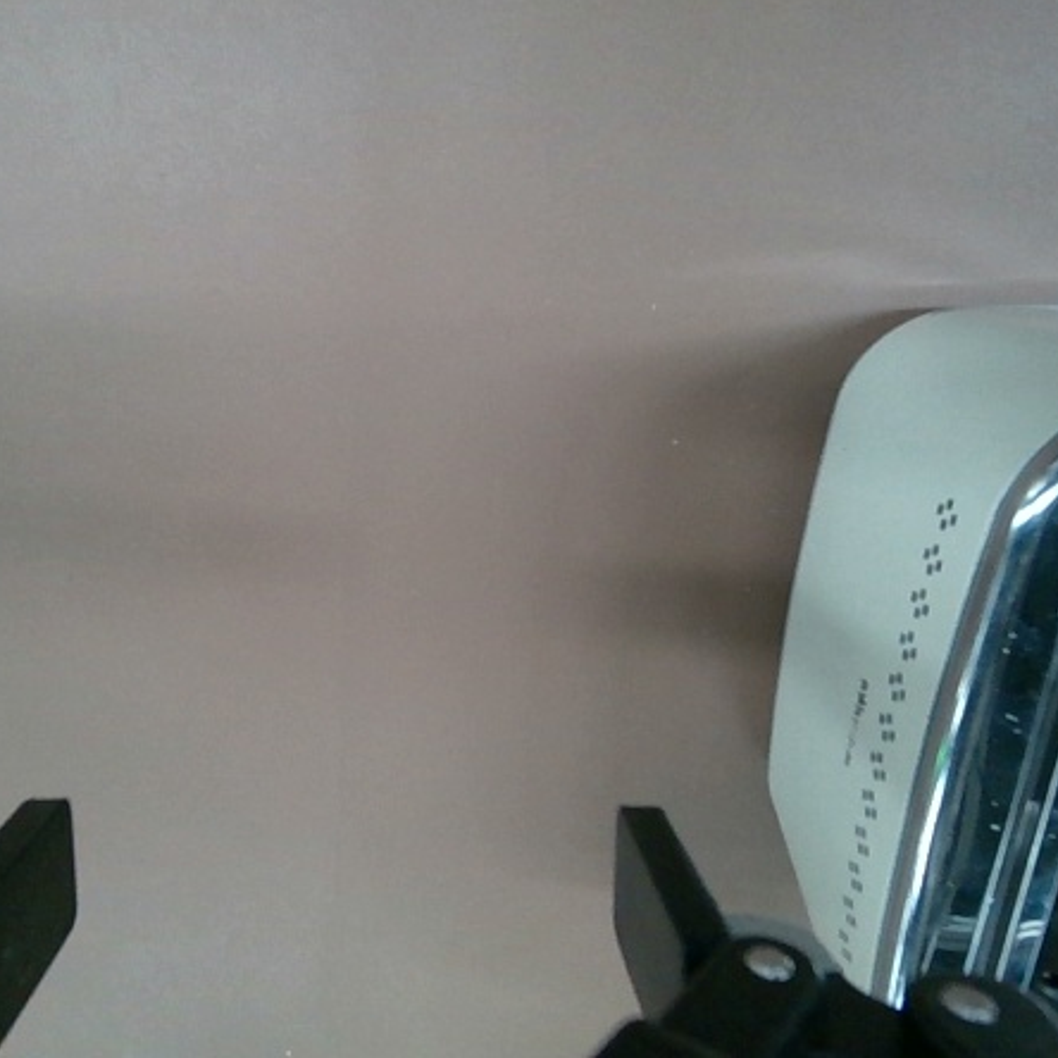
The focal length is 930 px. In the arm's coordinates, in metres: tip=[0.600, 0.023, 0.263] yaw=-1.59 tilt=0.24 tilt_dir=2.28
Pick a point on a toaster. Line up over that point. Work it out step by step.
Toaster: at (909, 630)
Spot straight below the gripper: (488, 465)
Offset right in the image: about 0.133 m
Offset up in the image: about -0.008 m
Image right, in the arm's axes = (cos(yaw), sin(yaw)) = (cos(-1.59), sin(-1.59)) = (-0.019, -1.000)
Image up, in the arm's axes = (-sin(yaw), cos(yaw)) = (1.000, -0.019)
Move = offset right * image right + offset up * image up = 0.133 * (-0.019, -1.000) + (-0.008) * (1.000, -0.019) = (-0.011, -0.133) m
Goal = tip + move = (0.600, 0.023) + (-0.011, -0.133) = (0.589, -0.110) m
Length of the move = sqrt((-0.011)^2 + (-0.133)^2) = 0.133 m
Lined up before moving (within 0.02 m)? 0.133 >= 0.02, so no
